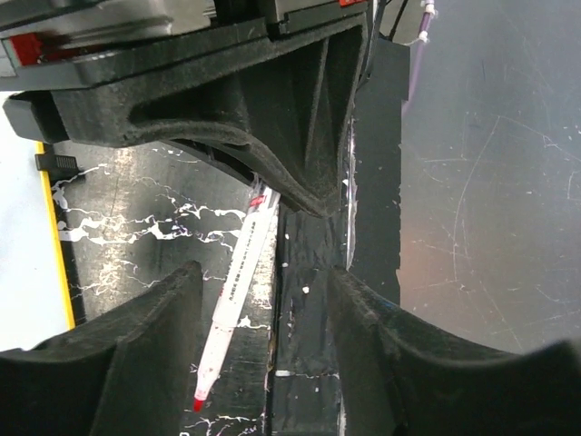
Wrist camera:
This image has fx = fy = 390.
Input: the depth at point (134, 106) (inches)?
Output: approximately 2.9 in
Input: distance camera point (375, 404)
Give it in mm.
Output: approximately 76 mm
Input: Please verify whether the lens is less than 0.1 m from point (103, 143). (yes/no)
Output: yes
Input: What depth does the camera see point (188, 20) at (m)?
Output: approximately 0.077 m
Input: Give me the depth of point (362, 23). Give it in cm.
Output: approximately 12.9 cm
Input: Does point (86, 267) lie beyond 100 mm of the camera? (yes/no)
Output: yes
